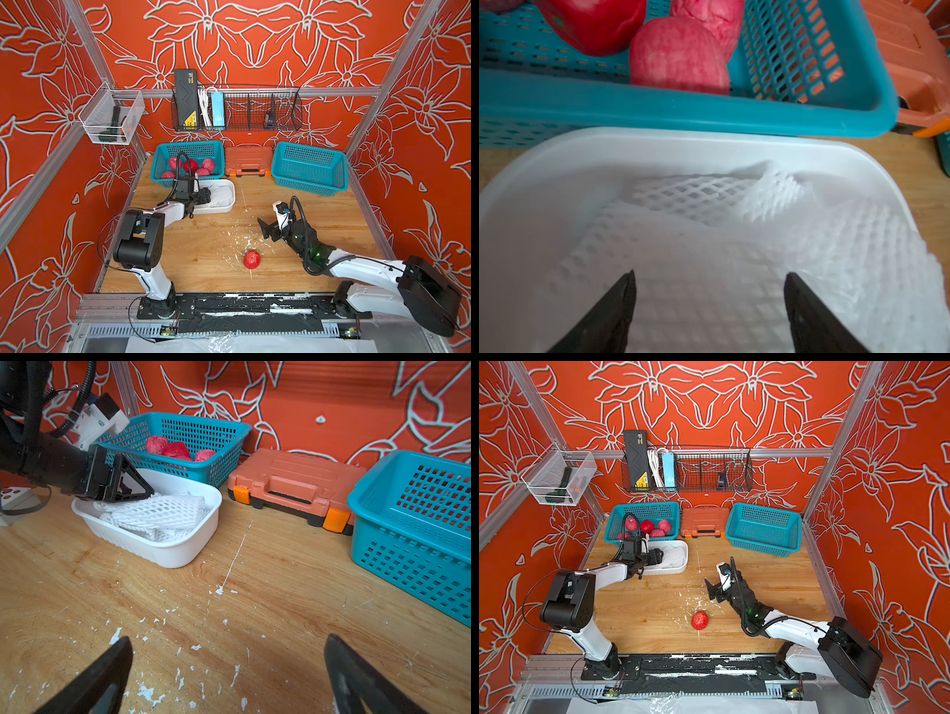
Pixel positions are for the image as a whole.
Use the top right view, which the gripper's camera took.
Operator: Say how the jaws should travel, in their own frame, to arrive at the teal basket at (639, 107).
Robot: left 24 mm; up 76 mm; forward 5 mm
